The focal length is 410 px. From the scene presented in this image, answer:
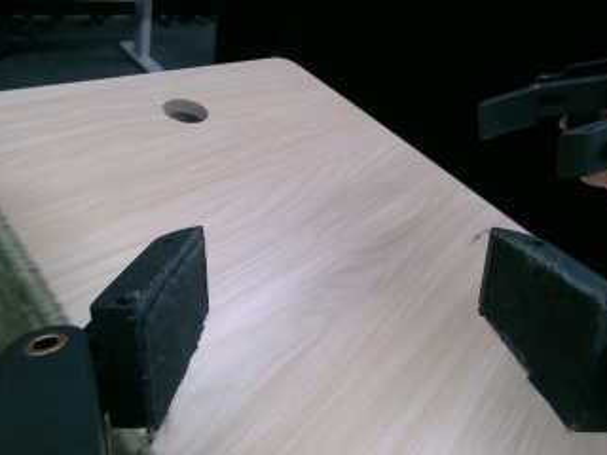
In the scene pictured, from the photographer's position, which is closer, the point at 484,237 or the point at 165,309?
the point at 165,309

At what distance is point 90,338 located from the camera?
0.218 ft

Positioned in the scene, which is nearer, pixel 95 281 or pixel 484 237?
pixel 95 281

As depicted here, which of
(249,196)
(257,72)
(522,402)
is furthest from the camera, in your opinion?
(257,72)

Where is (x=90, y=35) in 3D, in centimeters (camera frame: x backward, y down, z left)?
(-187.6, -87.7, 97.1)

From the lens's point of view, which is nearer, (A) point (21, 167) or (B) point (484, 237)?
(A) point (21, 167)

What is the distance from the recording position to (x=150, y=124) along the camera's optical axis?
433 millimetres

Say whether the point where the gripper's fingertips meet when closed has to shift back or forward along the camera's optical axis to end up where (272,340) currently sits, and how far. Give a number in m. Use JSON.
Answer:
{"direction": "forward", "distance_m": 0.186}

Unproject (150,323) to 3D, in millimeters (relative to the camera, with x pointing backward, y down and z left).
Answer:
(-69, 16, 25)

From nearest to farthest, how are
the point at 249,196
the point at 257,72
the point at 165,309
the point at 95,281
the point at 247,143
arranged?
the point at 165,309 → the point at 95,281 → the point at 249,196 → the point at 247,143 → the point at 257,72

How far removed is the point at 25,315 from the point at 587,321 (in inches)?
9.51

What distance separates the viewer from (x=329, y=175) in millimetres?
465

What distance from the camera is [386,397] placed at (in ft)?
0.965

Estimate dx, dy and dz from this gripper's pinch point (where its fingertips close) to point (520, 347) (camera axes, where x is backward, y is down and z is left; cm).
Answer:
(2.7, 1.8, -3.5)

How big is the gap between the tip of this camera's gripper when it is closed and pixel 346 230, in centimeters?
29.7

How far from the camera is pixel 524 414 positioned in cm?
31.8

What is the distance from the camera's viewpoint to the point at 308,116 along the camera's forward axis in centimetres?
54.5

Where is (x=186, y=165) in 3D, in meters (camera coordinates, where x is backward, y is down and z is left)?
(-0.404, -0.060, 0.114)

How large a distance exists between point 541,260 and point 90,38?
2.217 metres

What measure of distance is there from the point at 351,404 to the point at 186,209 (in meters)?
0.209

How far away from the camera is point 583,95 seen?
25.3cm

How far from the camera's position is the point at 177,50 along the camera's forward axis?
2018mm

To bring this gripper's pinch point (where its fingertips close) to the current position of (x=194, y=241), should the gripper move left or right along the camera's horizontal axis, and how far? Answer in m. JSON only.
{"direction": "left", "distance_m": 0.036}

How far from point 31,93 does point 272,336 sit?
0.342 metres

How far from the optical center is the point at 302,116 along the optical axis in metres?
0.541

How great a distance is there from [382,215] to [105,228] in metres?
0.268

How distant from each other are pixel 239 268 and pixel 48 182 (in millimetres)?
172
